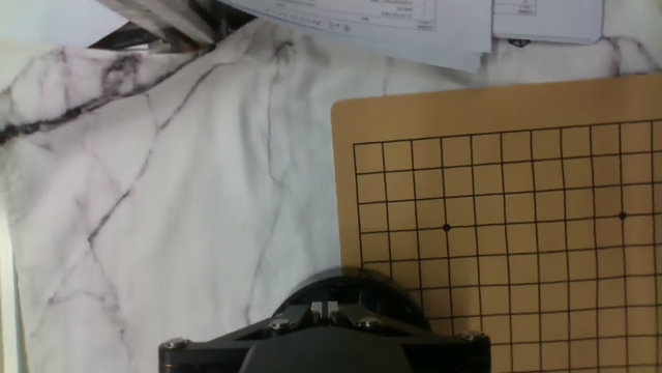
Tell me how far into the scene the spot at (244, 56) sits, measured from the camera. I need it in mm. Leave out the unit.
362
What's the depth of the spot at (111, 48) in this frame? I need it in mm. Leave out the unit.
363
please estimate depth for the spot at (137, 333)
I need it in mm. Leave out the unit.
376
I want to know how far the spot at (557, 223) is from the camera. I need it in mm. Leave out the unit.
362
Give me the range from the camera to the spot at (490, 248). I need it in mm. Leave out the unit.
365
